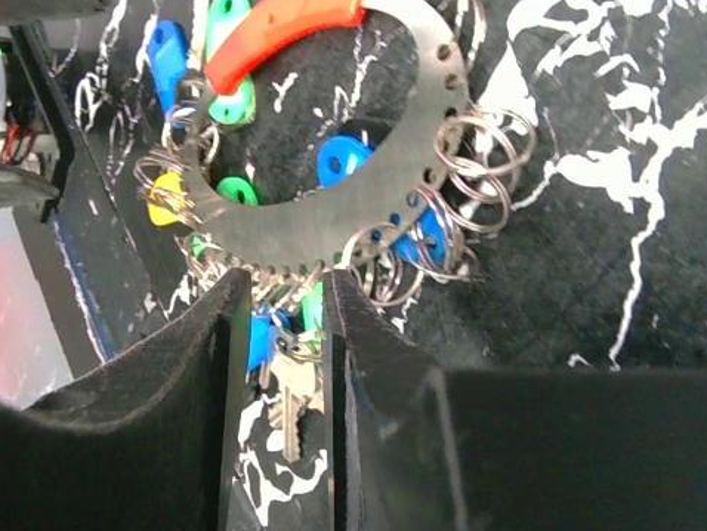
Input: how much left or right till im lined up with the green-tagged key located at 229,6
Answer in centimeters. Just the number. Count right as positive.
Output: -2.3
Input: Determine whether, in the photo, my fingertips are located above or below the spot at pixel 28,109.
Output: below
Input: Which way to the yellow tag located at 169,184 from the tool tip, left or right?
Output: left
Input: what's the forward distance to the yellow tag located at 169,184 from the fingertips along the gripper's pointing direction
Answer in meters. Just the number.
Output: 0.096
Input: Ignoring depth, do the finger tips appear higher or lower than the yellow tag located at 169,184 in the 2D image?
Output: lower
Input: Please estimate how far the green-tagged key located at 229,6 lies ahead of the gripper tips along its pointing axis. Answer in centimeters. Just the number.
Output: 12.9
